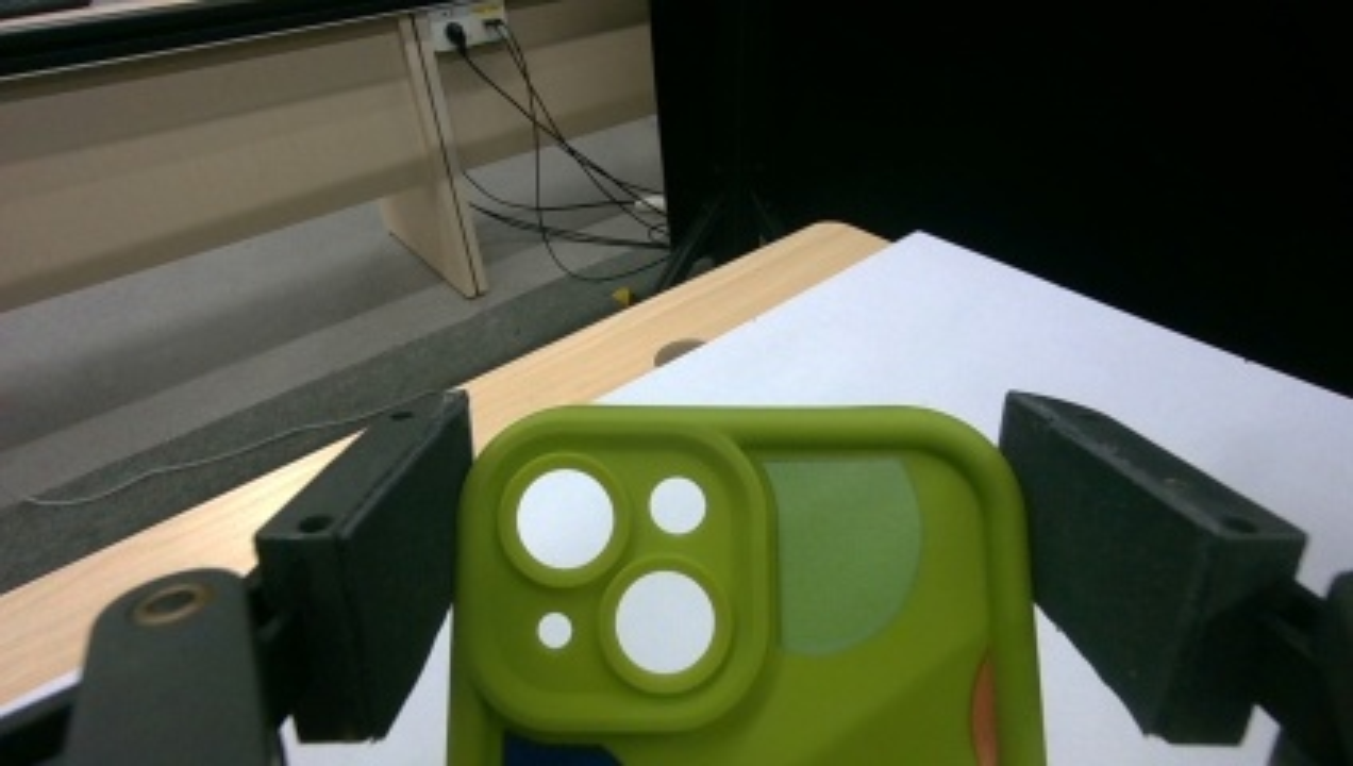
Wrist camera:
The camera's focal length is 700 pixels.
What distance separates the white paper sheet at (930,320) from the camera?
Approximately 49.2 cm.

